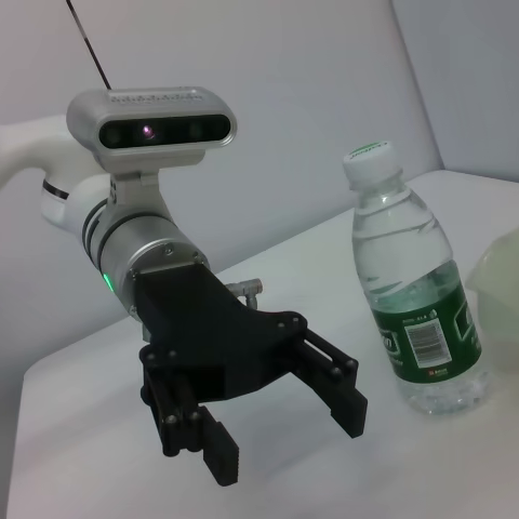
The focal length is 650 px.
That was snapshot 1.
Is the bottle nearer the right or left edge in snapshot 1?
right
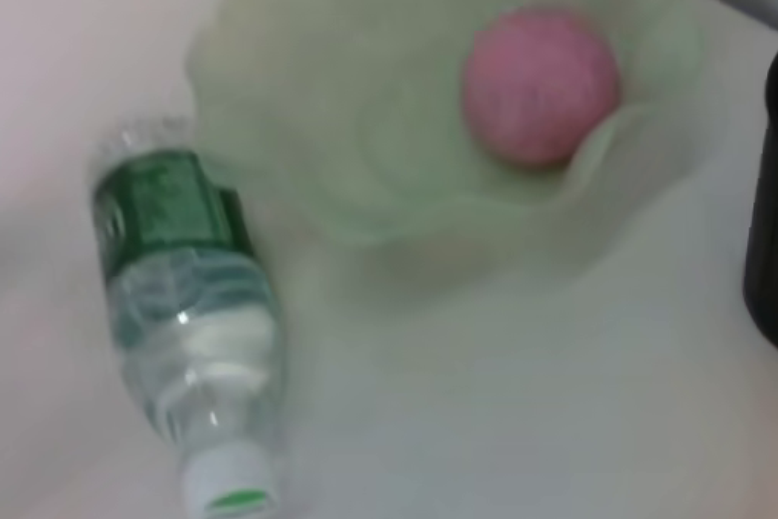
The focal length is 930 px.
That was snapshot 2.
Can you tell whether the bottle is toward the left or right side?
left
